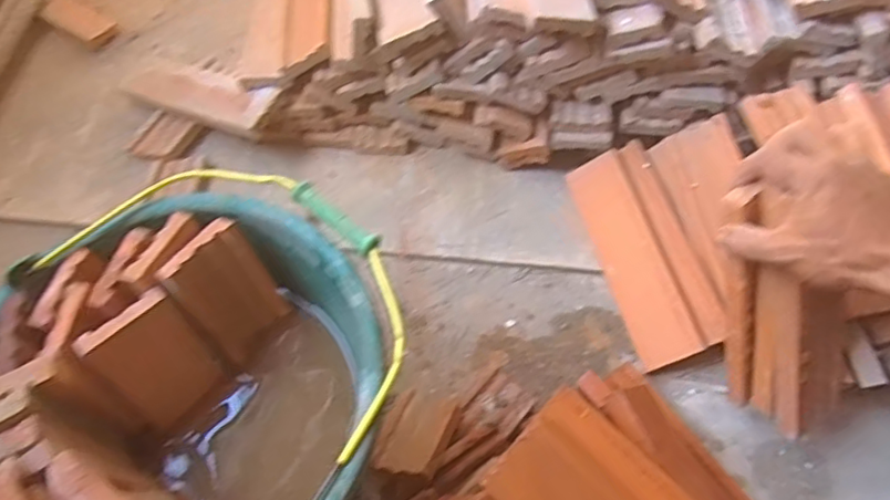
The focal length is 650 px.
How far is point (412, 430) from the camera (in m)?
0.588
